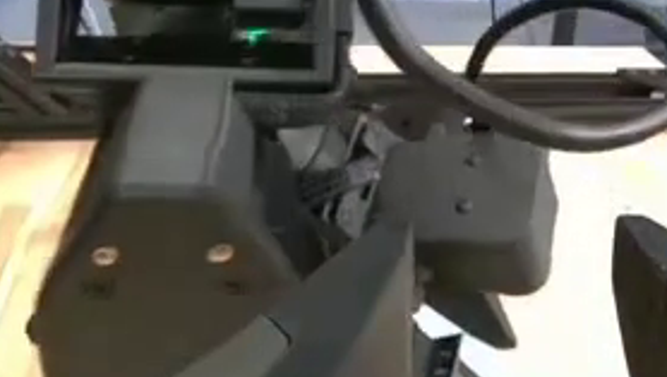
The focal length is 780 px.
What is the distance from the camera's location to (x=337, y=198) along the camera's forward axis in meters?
0.19

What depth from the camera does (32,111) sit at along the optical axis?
567mm

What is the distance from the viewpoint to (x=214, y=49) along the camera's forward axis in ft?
0.60

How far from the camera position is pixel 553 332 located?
0.41m

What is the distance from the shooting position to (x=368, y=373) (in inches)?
2.94

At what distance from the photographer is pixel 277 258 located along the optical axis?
15.6cm

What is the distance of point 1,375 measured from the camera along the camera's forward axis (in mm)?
384

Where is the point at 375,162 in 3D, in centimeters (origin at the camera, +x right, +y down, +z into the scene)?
(1.1, -0.7, 19.8)

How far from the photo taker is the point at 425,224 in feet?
0.60

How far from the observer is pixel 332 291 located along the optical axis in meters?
0.08

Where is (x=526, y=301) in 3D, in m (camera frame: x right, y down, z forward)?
(0.108, 0.063, 0.429)
